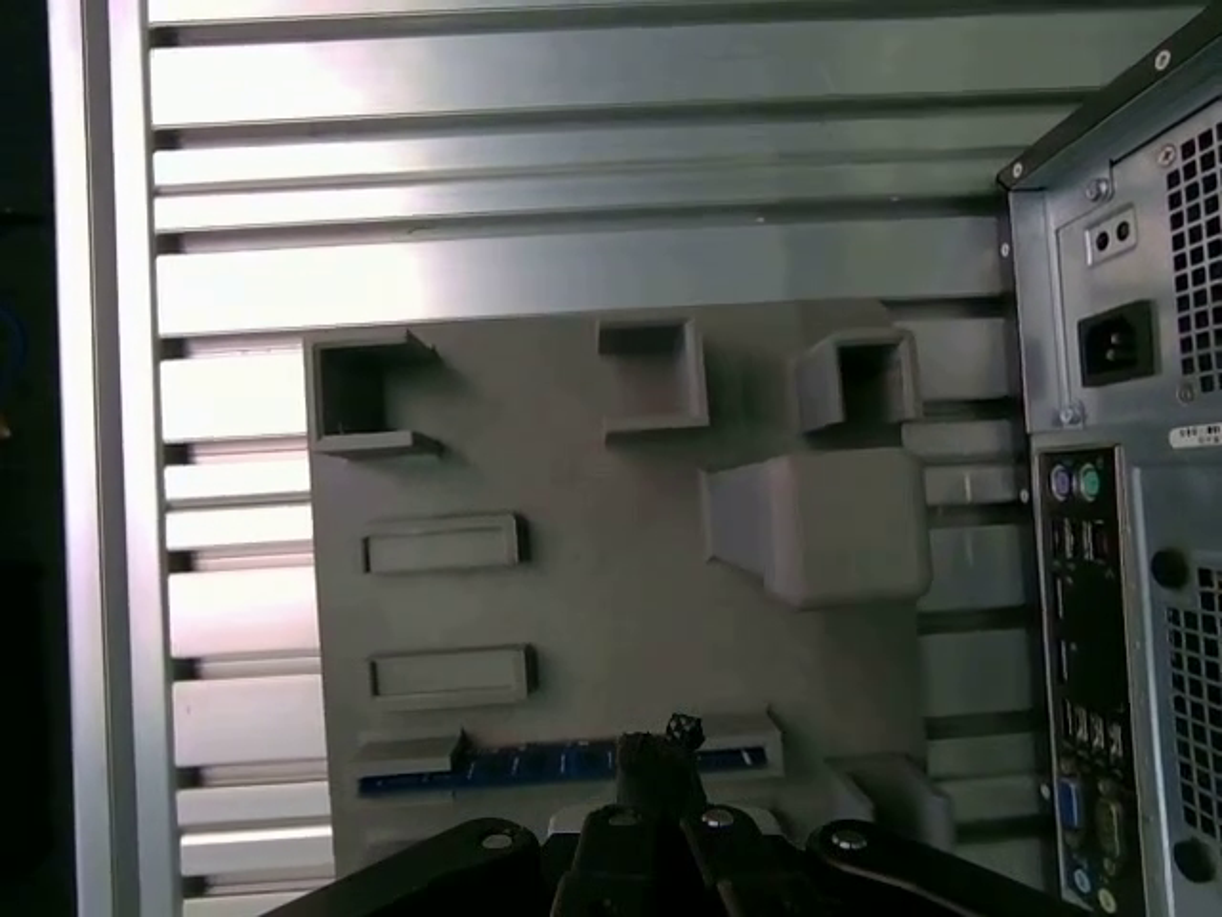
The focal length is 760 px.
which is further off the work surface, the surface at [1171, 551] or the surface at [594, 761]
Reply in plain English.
Of the surface at [1171, 551] and the surface at [594, 761], the surface at [1171, 551] is higher.

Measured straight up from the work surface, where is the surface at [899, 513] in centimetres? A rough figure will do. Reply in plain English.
Relative to the work surface, the height of the surface at [899, 513] is 14 cm.

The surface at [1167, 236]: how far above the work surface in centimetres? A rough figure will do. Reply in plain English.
Relative to the work surface, the height of the surface at [1167, 236] is 6 cm.

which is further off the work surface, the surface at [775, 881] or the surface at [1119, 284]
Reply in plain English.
The one that's higher is the surface at [775, 881].

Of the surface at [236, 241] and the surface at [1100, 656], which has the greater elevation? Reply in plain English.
The one that's higher is the surface at [1100, 656].

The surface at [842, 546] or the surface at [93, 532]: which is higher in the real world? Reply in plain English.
The one that's higher is the surface at [842, 546].

